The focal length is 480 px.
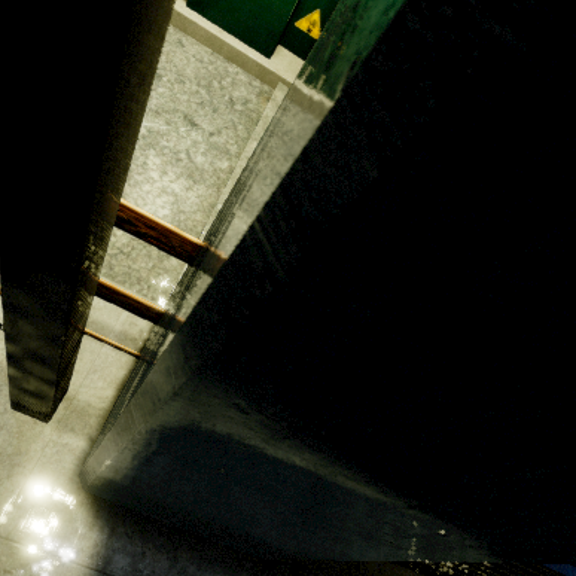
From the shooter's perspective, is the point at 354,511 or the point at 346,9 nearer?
the point at 346,9

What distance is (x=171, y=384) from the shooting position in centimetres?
84

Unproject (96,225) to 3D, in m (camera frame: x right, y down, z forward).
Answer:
(-0.38, -0.12, 0.92)

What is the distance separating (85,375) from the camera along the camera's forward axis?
231 cm

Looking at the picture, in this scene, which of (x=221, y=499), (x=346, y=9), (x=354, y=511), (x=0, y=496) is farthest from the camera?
(x=0, y=496)

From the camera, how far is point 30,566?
74.6 inches

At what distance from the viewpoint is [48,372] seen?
157 centimetres

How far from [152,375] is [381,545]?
883mm

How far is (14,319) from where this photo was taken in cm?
128

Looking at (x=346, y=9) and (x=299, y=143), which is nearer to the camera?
(x=299, y=143)

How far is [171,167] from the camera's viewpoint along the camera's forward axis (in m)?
3.31

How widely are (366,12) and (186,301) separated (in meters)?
0.60

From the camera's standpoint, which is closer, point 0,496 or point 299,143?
point 299,143

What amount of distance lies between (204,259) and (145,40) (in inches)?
20.1

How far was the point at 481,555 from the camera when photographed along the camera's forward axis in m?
1.15

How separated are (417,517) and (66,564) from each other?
1.63m

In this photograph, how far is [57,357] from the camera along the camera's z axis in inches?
56.3

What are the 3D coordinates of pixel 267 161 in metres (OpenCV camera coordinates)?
(-0.03, -0.20, 0.75)

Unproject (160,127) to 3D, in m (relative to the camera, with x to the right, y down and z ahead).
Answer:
(-0.93, -1.16, 3.42)

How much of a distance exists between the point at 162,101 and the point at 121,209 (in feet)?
7.73

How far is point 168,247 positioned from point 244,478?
2.67ft

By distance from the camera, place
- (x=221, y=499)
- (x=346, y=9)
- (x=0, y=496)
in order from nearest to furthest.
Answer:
(x=346, y=9) < (x=221, y=499) < (x=0, y=496)

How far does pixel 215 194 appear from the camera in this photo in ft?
11.1
